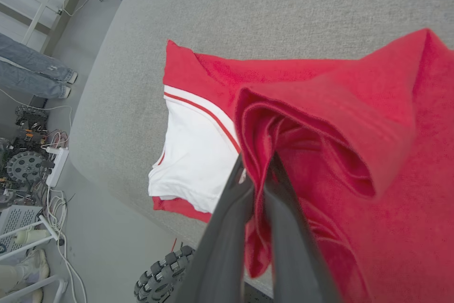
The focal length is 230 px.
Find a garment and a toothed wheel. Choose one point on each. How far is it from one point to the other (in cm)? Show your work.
Garment: at (39, 81), depth ≈ 185.1 cm
Toothed wheel: at (25, 161), depth ≈ 186.6 cm
Offset in the image plane ≈ 68.3 cm
Depth offset = 186.6 - 185.1 = 1.5 cm
Total distance = √(offset in the image plane² + depth offset²) = √(68.3² + 1.5²) = 68.3 cm
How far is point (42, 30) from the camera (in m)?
2.401
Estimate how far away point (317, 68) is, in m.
0.191
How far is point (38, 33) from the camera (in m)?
2.371
